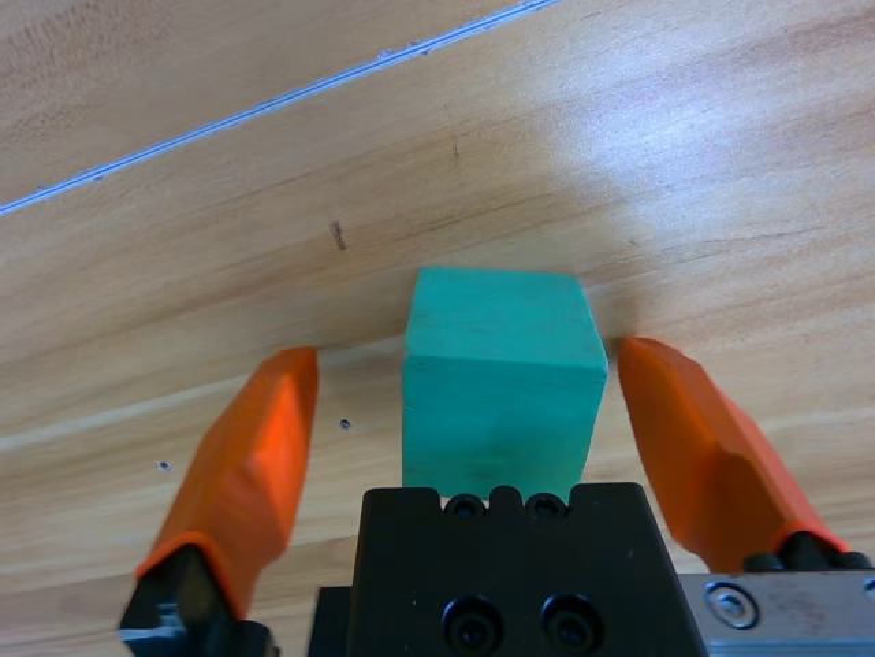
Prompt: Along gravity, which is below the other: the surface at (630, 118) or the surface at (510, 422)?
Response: the surface at (630, 118)

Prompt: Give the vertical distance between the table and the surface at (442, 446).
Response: 4 cm

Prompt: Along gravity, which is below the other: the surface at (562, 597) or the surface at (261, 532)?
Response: the surface at (261, 532)

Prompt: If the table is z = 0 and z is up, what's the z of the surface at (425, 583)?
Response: 9 cm

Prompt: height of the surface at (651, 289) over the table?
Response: 0 cm

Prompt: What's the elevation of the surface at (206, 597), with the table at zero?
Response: 8 cm

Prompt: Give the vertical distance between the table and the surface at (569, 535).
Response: 8 cm

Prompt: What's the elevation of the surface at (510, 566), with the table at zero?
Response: 8 cm

